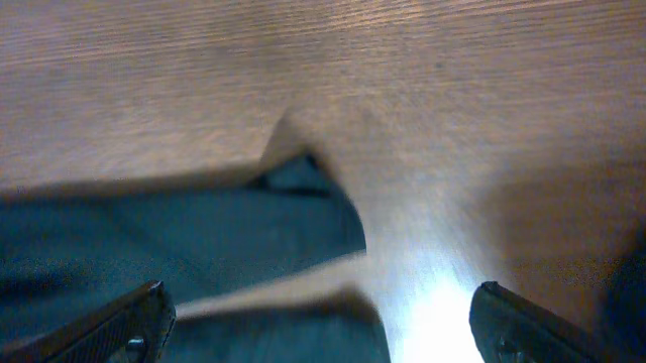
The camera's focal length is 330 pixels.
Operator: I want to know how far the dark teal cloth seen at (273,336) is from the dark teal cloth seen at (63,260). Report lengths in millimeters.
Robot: 142 millimeters
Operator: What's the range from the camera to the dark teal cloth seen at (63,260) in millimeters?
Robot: 206 millimeters
